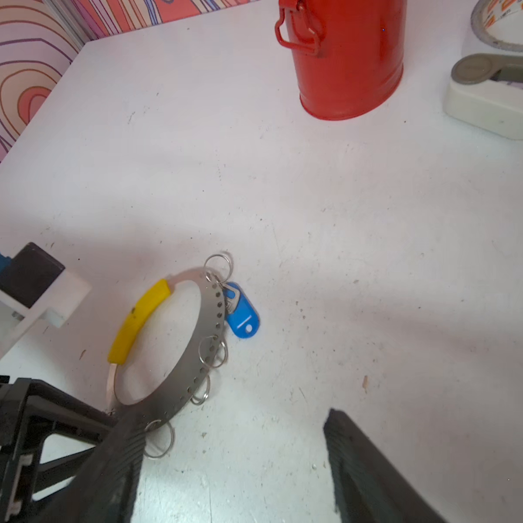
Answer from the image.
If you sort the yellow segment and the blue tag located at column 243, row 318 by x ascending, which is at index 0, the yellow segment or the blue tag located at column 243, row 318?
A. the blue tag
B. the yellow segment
B.
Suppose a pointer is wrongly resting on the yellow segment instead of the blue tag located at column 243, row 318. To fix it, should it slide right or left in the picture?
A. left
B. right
B.
